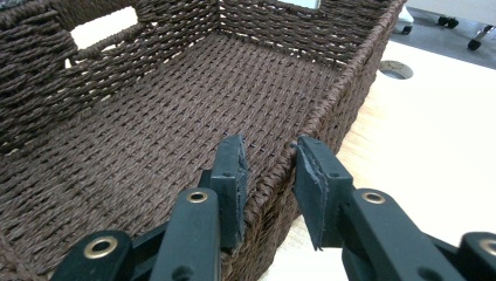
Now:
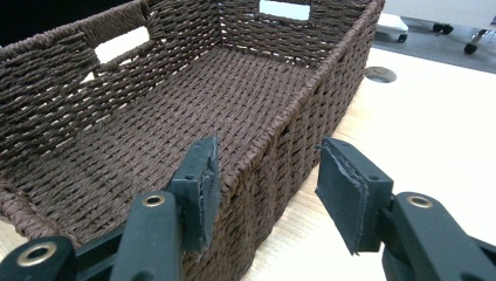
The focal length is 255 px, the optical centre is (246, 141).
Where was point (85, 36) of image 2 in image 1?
[59, 16]
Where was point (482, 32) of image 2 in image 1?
[488, 28]
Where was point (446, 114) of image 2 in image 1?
[455, 116]
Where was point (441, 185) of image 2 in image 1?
[448, 193]
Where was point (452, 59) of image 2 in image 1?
[455, 54]
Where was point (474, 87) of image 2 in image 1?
[485, 88]
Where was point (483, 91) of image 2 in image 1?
[495, 93]
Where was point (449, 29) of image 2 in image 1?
[454, 23]
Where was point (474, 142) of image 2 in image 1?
[483, 148]
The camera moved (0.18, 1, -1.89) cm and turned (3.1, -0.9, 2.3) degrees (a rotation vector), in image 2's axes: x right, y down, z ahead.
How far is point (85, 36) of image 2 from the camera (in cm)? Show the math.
In image 1: (59, 16)
Lens distortion: small
With the camera's turn undone = (59, 16) rotated by (-3.1, 0.9, -2.3) degrees = (65, 41)
Shift in x = 65 − 85 = -20 px
Pixels from centre = 65 − 246 = -181 px
Depth = (focal length × move right − pixels from centre × move ahead) / shift = (255 × 0.18 − (-181) × (-1.89)) / (-20) = (45.9 − 342.09) / (-20) = -296.19 / (-20) = 14.8 cm
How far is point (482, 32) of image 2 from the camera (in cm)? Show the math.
In image 1: (488, 28)
Lens distortion: small
With the camera's turn undone = (488, 28) rotated by (-3.1, 0.9, -2.3) degrees = (485, 33)
Shift in x = 485 − 482 = 3 px, too small to triangulate
Estimated depth ≈ 154.3 cm
